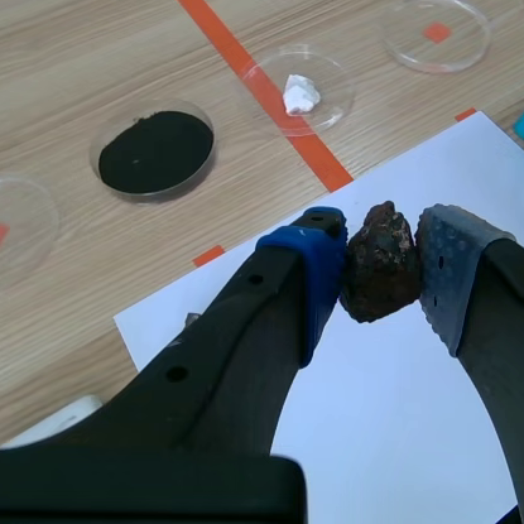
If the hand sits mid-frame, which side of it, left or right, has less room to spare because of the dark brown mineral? right
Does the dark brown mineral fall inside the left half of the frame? no
